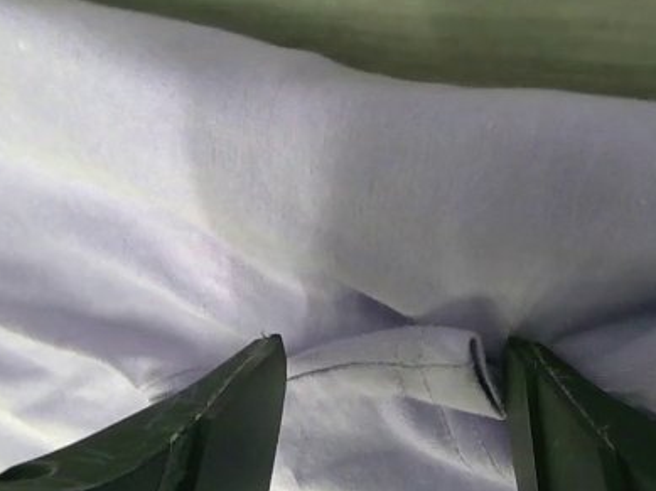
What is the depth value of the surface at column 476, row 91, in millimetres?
128
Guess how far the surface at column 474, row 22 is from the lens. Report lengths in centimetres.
12.8
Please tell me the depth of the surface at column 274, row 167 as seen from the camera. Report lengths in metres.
0.147
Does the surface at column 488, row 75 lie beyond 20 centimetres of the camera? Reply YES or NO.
NO
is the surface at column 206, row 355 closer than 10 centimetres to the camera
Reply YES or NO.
NO
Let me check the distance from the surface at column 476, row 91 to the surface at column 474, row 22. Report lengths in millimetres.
13
